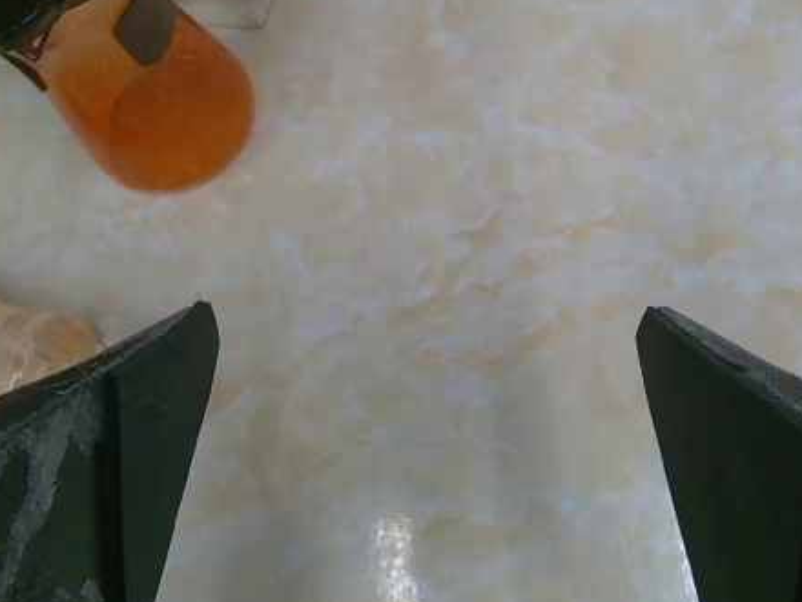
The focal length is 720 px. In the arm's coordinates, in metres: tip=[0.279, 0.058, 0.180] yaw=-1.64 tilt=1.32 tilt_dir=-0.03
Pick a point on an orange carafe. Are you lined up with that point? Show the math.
Orange carafe: pixel (166, 123)
Where the gripper would land, going straight down: (490, 441)
Error right in the picture ≈ -0.140 m
Error up in the picture ≈ 0.136 m
Picture right, in the arm's axes = (cos(yaw), sin(yaw)) = (cos(-1.64), sin(-1.64)) = (-0.069, -0.998)
Picture up, in the arm's axes = (-sin(yaw), cos(yaw)) = (0.998, -0.069)
Move = error right · picture right + error up · picture up = -0.140 · (-0.069, -0.998) + 0.136 · (0.998, -0.069) = (0.145, 0.130) m
Target = tip + move = (0.279, 0.058) + (0.145, 0.130) = (0.424, 0.188) m
Length of the move = √(0.145² + 0.130²) = 0.195 m
Lined up (within 0.02 m)? 0.195 ≥ 0.02, so no
